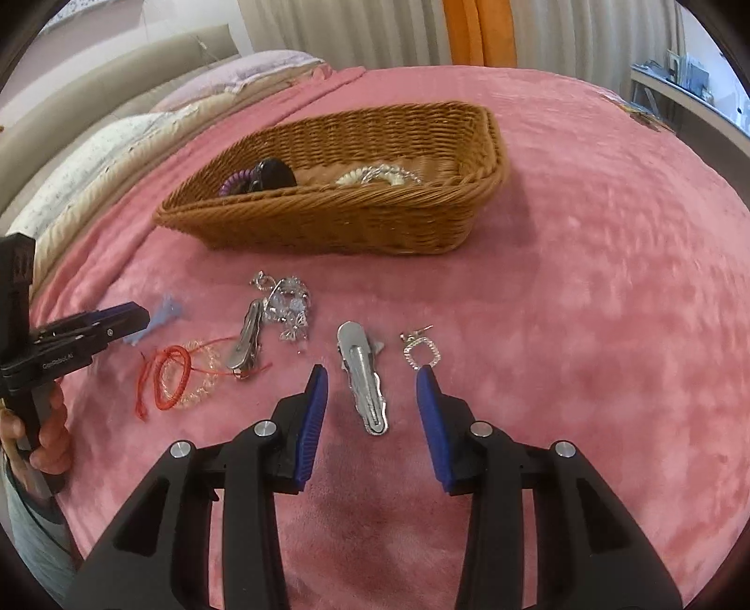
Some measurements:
[request] To pick up the silver hair clip, how wide is it across (meters)? Tell me briefly.
[reply] Roughly 0.014 m.
[request] Need depth of the small silver earring from the camera. Measure in meters. Tell me briefly.
[reply] 0.139 m from the camera.
[request] How far off is the wicker basket from whoever took this picture (meters)? Tell me briefly.
[reply] Maybe 0.167 m.
